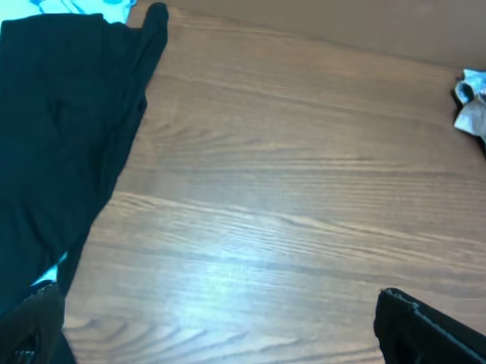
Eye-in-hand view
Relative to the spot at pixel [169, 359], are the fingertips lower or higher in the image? Higher.
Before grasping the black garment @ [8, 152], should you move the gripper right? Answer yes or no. No.
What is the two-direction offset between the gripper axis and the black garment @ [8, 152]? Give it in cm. left 26.2, down 7.0
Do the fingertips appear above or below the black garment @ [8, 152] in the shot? Below.
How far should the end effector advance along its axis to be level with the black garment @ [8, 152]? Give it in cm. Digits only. 30.5
